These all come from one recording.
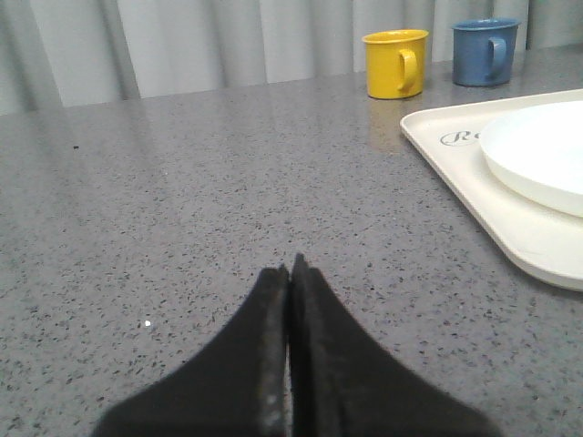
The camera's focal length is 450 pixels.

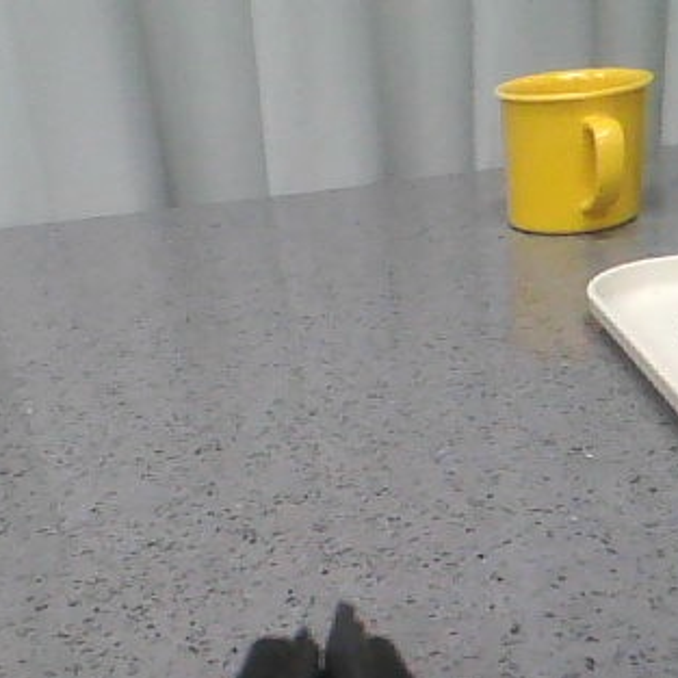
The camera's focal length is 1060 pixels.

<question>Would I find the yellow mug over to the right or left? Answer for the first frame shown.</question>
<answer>Right.</answer>
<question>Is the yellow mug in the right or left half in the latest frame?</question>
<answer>Right.</answer>
